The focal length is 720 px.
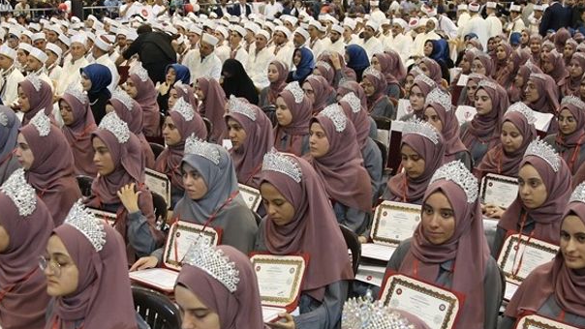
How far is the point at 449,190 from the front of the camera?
2.79 metres

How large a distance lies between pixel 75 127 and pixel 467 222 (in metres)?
3.91

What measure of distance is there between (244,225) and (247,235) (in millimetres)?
50

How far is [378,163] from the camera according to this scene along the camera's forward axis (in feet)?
17.7

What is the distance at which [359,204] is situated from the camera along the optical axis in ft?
14.3

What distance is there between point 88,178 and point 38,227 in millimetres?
2211

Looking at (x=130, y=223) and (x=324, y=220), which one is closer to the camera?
(x=324, y=220)

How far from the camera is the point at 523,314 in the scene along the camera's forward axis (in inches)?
103

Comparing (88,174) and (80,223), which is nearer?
(80,223)

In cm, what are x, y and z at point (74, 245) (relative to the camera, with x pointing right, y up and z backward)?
(-71, -26, -233)

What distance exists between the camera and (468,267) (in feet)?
9.14

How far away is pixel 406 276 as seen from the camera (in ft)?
9.16

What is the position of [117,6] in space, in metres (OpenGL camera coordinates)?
(-4.11, 3.69, -17.06)

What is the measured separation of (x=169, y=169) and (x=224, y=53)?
551 centimetres

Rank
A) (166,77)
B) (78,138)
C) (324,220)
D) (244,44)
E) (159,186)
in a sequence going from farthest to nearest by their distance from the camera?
1. (244,44)
2. (166,77)
3. (78,138)
4. (159,186)
5. (324,220)

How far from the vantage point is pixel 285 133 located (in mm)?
6171

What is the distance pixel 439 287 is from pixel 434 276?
187 millimetres

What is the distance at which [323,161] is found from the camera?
14.5ft

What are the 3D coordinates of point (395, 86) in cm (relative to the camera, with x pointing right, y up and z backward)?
(126, 95, -899)

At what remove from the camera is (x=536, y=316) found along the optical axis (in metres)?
2.49

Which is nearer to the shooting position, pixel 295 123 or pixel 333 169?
pixel 333 169

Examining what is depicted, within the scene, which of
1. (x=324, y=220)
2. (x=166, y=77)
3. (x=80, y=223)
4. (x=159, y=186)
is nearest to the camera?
(x=80, y=223)

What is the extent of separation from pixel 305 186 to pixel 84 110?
3.20m
